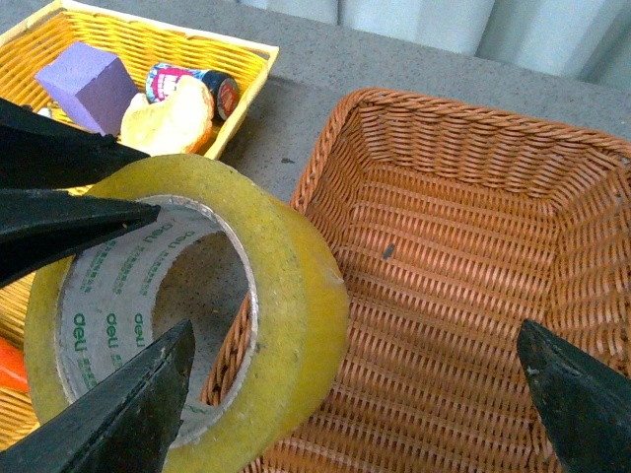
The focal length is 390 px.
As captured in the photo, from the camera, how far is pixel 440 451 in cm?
25.4

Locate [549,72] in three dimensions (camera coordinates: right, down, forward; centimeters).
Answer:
(25.9, -18.8, 43.1)

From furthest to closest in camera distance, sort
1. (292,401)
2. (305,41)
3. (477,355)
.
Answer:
1. (305,41)
2. (477,355)
3. (292,401)

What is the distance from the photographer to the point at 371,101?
33.1cm

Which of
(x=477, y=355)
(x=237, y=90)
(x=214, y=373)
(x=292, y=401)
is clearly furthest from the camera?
(x=237, y=90)

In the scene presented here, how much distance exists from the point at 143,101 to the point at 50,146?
267 mm

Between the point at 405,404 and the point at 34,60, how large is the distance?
20.08 inches

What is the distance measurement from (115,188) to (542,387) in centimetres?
14.3

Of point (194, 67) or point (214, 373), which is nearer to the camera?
point (214, 373)

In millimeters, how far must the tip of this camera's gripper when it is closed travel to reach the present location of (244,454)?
45

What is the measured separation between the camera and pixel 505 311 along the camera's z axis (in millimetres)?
295

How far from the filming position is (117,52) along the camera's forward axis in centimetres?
44.6

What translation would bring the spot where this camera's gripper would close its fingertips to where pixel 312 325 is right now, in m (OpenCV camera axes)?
(-0.009, 0.001, 0.011)

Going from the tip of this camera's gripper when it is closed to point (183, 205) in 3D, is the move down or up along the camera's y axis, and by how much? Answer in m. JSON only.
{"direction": "up", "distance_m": 0.035}

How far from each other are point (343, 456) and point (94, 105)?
37.3 cm

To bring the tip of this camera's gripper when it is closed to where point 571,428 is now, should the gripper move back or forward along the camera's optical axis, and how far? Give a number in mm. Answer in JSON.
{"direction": "back", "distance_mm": 20}

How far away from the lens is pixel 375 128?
34.7 cm

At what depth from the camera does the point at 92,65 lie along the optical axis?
1.208ft

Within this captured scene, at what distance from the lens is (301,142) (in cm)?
40.0

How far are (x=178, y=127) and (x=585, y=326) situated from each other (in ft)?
1.131

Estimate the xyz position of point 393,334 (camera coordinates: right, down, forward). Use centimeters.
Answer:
(5.8, 6.9, 29.1)

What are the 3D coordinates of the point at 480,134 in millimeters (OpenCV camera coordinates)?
(136, -89, 324)

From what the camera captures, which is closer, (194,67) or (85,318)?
(85,318)

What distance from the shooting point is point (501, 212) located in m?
0.333

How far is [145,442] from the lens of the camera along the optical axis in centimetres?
7.9

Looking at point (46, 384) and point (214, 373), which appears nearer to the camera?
point (46, 384)

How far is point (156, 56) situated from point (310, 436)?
41.1cm
